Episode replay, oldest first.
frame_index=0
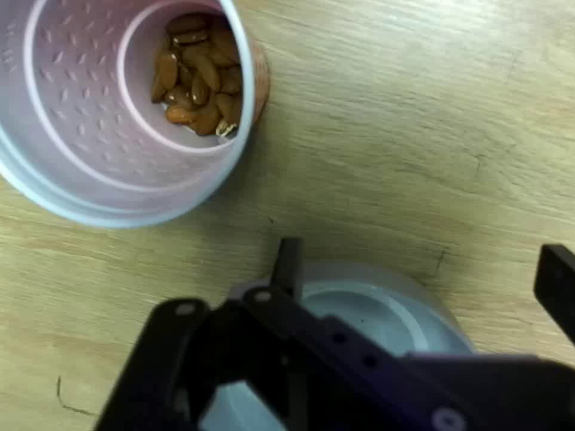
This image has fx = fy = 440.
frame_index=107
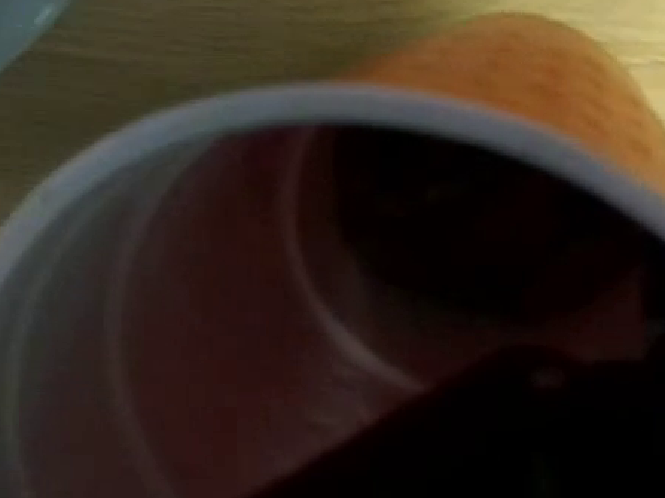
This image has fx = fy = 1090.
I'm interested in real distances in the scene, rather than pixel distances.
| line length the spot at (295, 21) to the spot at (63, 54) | 5.9 centimetres |
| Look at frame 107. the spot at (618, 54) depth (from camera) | 31.1 centimetres |
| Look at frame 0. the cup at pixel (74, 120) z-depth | 18.5 centimetres |
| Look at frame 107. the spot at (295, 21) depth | 28.8 centimetres |
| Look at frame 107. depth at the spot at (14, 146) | 30.2 centimetres |
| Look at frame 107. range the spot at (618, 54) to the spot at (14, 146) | 17.0 centimetres |
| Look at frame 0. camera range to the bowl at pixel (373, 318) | 25.9 centimetres |
